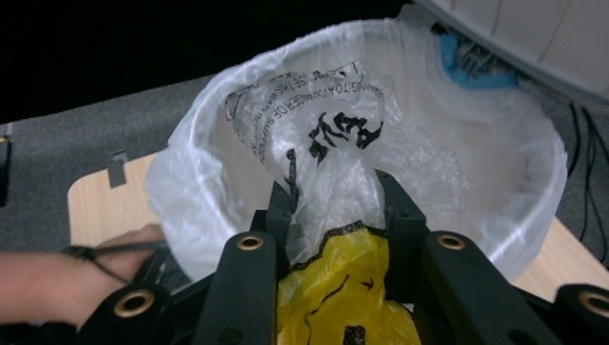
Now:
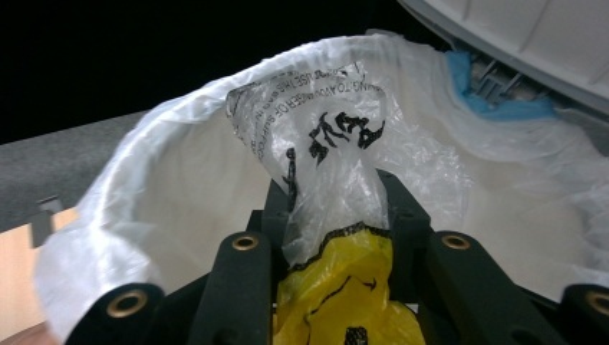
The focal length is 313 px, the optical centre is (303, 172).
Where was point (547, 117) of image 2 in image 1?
[510, 87]
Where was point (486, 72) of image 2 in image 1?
[467, 51]
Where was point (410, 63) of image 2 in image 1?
[411, 44]
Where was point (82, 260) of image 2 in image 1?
[183, 165]
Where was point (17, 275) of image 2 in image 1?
[101, 207]
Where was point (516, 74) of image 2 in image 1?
[488, 53]
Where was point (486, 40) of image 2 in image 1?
[467, 27]
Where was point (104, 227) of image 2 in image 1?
[195, 146]
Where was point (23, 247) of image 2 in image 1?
[105, 187]
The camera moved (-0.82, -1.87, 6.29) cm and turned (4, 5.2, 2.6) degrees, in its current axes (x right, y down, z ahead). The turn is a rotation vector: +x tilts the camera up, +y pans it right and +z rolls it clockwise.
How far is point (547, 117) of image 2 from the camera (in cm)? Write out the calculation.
Same point in image 1: (510, 87)
Lens distortion: small
Corrected for the turn = (510, 87) rotated by (-4, -5.2, -2.6) degrees = (465, 106)
Disparity in x = 465 − 547 = -82 px
Pixels from centre = 465 − 303 = 162 px
Depth = (focal length × move right − pixels from centre × move ahead) / disparity = (313 × (-0.82) − 162 × 6.29) / (-82) = (-256.66 − 1018.98) / (-82) = -1275.64 / (-82) = 15.6 cm
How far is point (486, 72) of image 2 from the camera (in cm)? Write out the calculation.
Same point in image 1: (467, 51)
Lens distortion: small
Corrected for the turn = (467, 51) rotated by (-4, -5.2, -2.6) degrees = (424, 74)
Disparity in x = 424 − 486 = -62 px
Pixels from centre = 424 − 303 = 121 px
Depth = (focal length × move right − pixels from centre × move ahead) / disparity = (313 × (-0.82) − 121 × 6.29) / (-62) = (-256.66 − 761.09) / (-62) = -1017.75 / (-62) = 16.4 cm
